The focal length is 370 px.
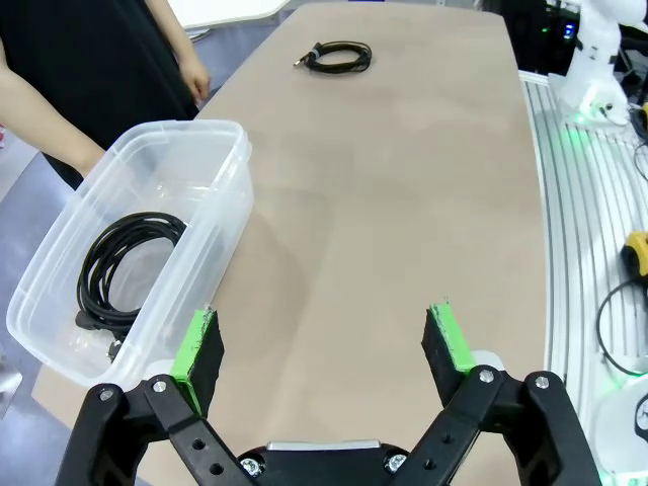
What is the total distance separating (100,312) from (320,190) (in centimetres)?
31.6

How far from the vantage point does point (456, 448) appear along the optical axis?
0.071 meters

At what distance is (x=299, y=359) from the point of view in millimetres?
364

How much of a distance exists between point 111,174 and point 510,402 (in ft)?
1.667

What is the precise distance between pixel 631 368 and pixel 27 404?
2192 mm

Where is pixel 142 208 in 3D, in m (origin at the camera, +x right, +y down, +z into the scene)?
(-0.266, -0.060, 0.495)

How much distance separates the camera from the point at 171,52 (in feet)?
2.492

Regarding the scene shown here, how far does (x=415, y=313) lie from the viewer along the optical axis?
0.376 m

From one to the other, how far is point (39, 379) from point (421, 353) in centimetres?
49.6

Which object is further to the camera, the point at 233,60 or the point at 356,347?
the point at 233,60

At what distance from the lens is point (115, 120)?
0.626 meters

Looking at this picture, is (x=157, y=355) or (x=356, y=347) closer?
(x=157, y=355)

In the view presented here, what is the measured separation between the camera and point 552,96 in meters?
0.798

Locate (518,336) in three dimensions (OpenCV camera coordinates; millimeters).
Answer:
(207, 93, 343)

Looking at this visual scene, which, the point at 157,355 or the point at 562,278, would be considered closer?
the point at 157,355

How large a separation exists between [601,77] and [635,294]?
53.5 centimetres

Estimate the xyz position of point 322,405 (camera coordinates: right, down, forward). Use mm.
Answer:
(0, 152, 335)

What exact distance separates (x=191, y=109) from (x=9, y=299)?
188.4cm

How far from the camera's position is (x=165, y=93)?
70.2 cm

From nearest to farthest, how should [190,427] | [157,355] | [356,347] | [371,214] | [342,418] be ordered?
[190,427], [157,355], [342,418], [356,347], [371,214]

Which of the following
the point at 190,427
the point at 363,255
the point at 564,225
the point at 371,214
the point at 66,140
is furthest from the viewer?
the point at 564,225

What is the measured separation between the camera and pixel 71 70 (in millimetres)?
498

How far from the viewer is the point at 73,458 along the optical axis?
64 mm
